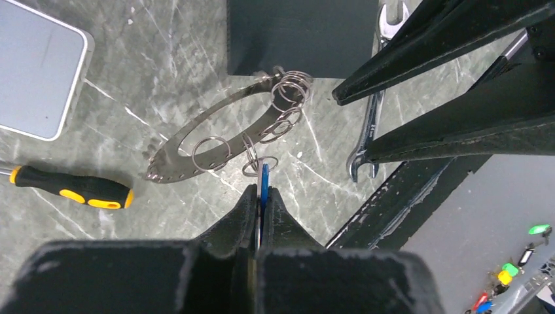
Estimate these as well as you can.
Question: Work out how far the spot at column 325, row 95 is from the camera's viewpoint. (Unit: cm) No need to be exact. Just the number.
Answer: 34

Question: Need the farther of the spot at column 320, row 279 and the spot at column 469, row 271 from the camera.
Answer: spot at column 469, row 271

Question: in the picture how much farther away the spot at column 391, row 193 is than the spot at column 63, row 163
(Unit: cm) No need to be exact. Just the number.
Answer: 14

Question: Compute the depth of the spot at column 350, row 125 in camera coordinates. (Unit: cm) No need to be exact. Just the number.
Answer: 37

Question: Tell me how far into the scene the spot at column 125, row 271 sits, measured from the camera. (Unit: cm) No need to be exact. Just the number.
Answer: 3

